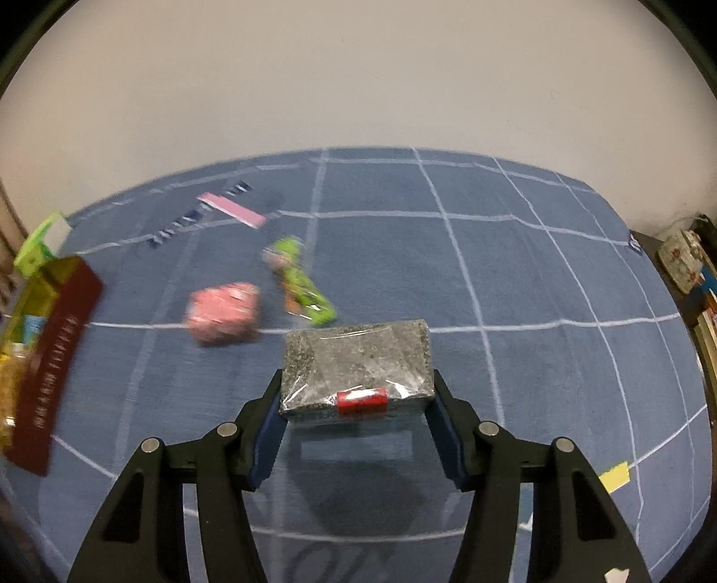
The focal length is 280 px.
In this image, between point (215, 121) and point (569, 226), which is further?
point (215, 121)

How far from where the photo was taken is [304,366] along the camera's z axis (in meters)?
0.10

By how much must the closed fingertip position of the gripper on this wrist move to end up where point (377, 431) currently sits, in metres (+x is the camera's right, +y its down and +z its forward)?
(0.009, 0.032, 0.008)

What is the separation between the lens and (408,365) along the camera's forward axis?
0.10 meters

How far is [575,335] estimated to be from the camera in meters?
0.16

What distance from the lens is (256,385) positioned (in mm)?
154

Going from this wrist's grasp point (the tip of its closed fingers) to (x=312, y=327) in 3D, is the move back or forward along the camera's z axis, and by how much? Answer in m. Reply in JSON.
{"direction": "forward", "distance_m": 0.047}

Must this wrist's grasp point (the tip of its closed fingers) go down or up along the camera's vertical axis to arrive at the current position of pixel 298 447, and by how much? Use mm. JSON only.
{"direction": "down", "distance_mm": 40}

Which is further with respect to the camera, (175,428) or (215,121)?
(215,121)

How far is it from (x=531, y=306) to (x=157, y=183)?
1.792 ft

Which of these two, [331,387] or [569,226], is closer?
[331,387]

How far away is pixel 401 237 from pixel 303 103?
0.26 metres

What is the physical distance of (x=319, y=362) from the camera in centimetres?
10.2

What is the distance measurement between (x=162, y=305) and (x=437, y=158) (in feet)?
1.19

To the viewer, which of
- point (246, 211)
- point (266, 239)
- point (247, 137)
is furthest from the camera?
point (247, 137)

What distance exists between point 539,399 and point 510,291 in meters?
0.09

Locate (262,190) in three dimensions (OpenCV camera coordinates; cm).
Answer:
(-11.0, -13.2, 28.7)

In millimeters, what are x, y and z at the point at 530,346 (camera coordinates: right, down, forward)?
(120, 29, 162)

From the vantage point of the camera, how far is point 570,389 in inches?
5.51

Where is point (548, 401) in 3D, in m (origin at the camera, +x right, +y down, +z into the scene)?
(0.122, 0.062, 0.138)

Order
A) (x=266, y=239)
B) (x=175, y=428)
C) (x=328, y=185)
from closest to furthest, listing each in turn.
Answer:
1. (x=175, y=428)
2. (x=266, y=239)
3. (x=328, y=185)

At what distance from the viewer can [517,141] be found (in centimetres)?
31.6

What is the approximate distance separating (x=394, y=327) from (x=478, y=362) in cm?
8.2

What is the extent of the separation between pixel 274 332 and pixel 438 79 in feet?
1.21

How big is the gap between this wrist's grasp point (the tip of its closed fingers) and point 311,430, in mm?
42

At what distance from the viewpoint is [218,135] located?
32.2 centimetres

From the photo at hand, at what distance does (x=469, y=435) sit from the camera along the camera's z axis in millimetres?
70
